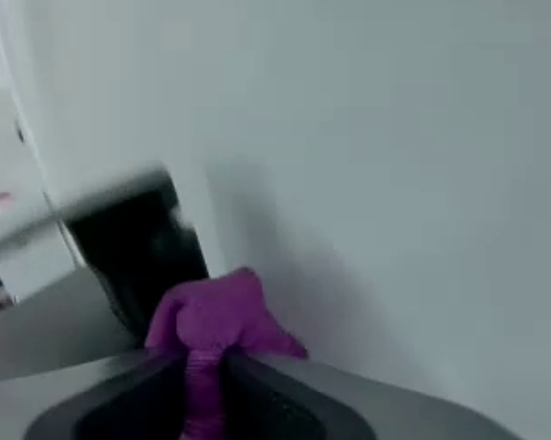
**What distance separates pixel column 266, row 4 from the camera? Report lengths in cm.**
~8.0 centimetres

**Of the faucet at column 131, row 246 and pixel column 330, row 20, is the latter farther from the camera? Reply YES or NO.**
NO

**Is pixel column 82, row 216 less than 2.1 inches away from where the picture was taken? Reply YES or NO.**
NO

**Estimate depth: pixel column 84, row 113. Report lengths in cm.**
~22.6 centimetres

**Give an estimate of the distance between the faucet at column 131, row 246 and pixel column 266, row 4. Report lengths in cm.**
~11.1 centimetres

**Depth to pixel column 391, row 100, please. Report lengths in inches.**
~3.0 inches

